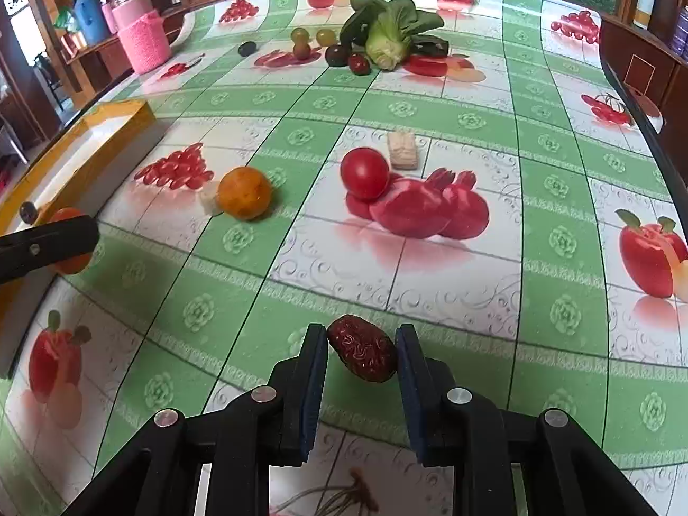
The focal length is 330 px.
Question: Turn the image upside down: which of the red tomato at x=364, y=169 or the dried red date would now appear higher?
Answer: the dried red date

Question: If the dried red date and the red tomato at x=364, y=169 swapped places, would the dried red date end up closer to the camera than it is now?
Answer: no

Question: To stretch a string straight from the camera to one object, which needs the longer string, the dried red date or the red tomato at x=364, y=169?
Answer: the red tomato

